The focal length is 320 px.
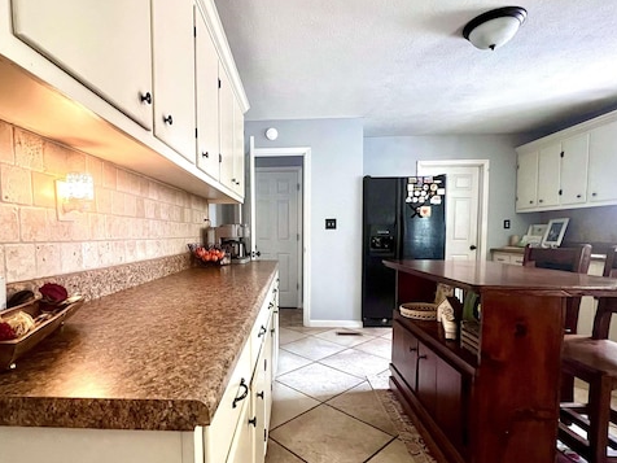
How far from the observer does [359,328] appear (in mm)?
3746

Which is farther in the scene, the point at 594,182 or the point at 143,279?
the point at 594,182

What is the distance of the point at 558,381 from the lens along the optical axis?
4.26 feet

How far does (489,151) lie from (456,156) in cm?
42

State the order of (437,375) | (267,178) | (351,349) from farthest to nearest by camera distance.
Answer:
(267,178), (351,349), (437,375)

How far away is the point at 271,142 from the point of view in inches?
149

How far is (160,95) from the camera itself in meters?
1.00

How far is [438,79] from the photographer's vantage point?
9.84 feet

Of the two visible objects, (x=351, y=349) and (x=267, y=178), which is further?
(x=267, y=178)

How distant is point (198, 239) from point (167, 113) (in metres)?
1.46

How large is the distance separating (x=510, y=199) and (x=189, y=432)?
5.24m

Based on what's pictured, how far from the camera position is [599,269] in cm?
314

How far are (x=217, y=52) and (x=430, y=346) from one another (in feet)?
6.18

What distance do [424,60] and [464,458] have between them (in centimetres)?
257

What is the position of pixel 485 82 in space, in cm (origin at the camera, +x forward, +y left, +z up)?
(310, -148, 126)

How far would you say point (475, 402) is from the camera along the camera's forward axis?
4.23ft

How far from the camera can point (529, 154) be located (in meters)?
4.55

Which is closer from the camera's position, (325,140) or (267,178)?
(325,140)

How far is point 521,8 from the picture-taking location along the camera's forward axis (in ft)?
6.91

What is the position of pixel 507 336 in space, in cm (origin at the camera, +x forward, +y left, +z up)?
(128, -73, -40)

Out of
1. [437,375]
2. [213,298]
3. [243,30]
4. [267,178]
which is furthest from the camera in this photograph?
[267,178]

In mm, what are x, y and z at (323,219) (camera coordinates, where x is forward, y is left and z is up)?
(3809, -132, 115)

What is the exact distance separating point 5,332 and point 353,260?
353cm
